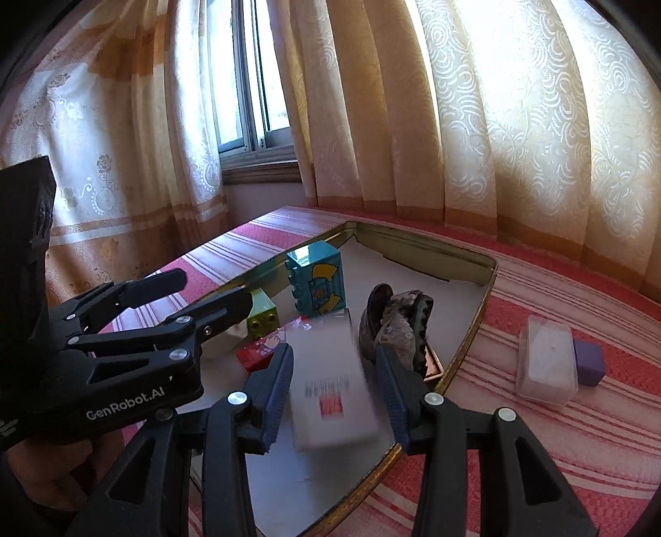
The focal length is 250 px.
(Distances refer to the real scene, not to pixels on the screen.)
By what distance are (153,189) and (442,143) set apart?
3.466 ft

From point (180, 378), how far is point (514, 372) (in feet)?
0.73

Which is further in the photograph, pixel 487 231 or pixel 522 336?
pixel 487 231

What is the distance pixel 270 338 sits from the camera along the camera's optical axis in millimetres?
176

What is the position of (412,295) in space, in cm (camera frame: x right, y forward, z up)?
(5.4, 17.0, -0.8)

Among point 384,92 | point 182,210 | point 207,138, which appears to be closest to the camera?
point 384,92

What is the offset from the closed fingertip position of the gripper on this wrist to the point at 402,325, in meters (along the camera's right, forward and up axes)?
(0.041, 0.021, 0.011)

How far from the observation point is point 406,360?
0.440 feet

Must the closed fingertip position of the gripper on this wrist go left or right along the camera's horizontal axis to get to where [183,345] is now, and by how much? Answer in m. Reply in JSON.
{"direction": "left", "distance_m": 0.060}

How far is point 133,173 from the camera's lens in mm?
717

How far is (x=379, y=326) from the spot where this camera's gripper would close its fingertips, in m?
0.04

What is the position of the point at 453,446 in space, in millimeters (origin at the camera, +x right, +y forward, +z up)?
(33, 53, -44)

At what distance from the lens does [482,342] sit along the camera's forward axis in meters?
0.19

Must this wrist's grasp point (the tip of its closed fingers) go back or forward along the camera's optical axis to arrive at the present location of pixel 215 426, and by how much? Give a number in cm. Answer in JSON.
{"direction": "back", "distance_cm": 6.8}

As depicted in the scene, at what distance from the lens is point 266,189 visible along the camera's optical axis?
71.1 cm

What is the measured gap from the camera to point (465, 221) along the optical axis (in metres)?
0.37

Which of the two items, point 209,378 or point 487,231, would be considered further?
point 487,231

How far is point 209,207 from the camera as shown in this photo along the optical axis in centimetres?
77.9

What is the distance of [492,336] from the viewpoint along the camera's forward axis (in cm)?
19.7

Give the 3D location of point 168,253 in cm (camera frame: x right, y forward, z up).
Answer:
(-72.4, 94.0, 13.7)

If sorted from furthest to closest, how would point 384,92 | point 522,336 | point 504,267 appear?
1. point 384,92
2. point 504,267
3. point 522,336

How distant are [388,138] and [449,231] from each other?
0.612 ft

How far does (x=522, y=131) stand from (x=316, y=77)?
1.189 feet

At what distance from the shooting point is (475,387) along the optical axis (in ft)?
0.52

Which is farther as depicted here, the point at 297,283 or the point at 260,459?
the point at 297,283

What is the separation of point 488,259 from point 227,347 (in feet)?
0.83

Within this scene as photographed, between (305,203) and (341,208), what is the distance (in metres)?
0.12
